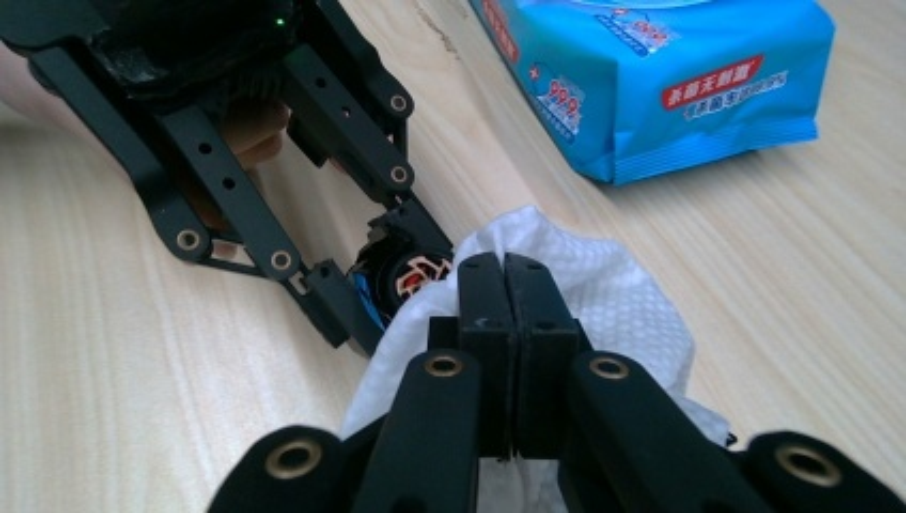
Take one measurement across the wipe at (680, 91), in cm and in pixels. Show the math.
Physical size ≈ 13.5 cm
Opposite edges: (524, 91), (819, 91)
Size in pixels = 819 − 524 = 295 px
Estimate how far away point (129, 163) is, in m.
0.11
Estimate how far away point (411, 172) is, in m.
0.14
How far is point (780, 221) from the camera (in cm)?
22.2
